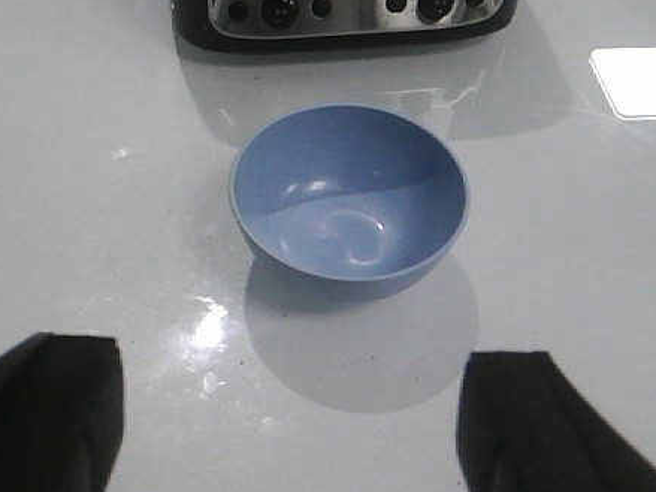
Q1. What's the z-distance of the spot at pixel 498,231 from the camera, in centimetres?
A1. 47.2 centimetres

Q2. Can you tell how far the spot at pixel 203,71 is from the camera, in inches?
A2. 21.9 inches

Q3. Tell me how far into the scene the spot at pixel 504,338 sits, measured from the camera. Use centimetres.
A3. 42.2 centimetres

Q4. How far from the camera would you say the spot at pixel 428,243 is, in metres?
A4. 0.426 metres

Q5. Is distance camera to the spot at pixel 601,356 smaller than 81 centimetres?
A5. Yes

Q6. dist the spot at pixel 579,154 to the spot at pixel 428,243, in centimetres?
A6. 16.2 centimetres

